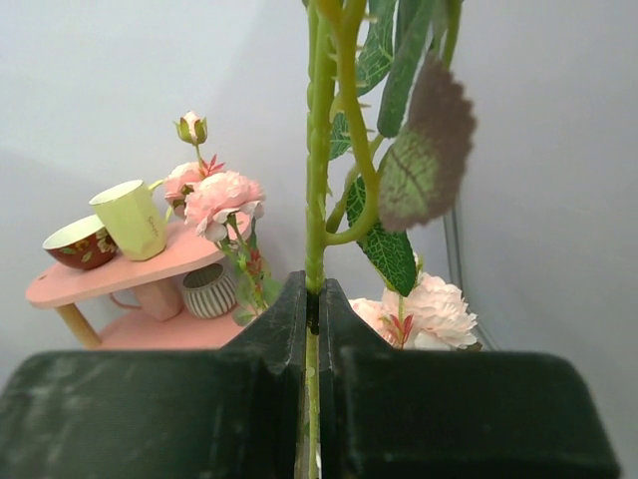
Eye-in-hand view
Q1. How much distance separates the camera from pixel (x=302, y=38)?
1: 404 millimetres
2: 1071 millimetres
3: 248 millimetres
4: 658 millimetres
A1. 4: 658 millimetres

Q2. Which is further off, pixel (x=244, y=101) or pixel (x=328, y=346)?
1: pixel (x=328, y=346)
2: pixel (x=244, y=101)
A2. 2: pixel (x=244, y=101)

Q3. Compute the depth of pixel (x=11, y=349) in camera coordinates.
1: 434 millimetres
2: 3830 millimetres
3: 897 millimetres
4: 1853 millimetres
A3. 3: 897 millimetres

